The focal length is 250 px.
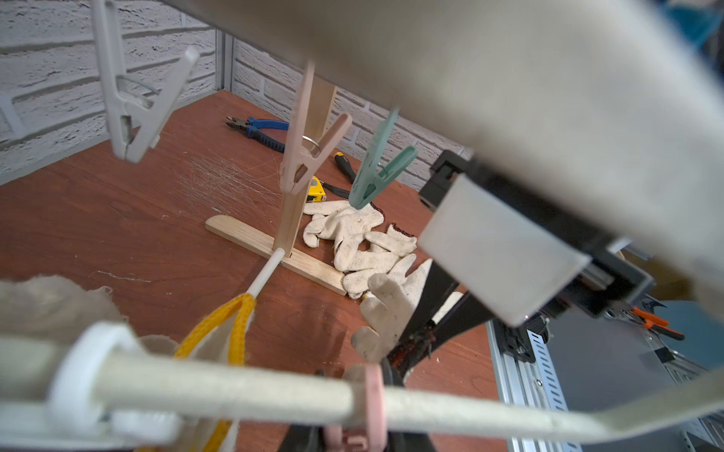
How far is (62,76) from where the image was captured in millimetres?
344

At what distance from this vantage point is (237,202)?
417 mm

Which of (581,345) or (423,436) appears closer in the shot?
(423,436)

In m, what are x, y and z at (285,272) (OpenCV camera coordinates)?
(-0.104, 0.054, 0.369)

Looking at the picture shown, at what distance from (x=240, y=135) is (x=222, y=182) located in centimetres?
15.6

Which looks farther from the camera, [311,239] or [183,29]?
[183,29]

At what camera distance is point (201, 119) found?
1.699 feet

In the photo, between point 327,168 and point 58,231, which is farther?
point 327,168

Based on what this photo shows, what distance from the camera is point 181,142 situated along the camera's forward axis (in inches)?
17.88

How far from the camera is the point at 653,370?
572mm

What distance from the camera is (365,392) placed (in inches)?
2.52

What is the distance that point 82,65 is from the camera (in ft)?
1.186

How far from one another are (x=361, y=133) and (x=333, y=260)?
393 millimetres

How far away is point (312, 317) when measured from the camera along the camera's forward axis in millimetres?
344

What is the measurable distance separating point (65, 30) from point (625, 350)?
1141mm

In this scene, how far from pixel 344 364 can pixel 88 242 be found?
0.334 m

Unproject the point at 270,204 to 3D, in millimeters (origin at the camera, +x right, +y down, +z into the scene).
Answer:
(-150, -47, 440)
